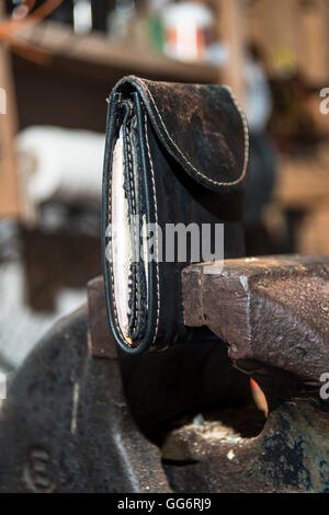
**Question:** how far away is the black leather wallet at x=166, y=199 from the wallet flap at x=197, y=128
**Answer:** Looks like 3.3 centimetres.

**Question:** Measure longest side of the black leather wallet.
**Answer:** That's around 10.2 centimetres.

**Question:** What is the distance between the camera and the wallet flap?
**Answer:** About 35.6 centimetres from the camera.

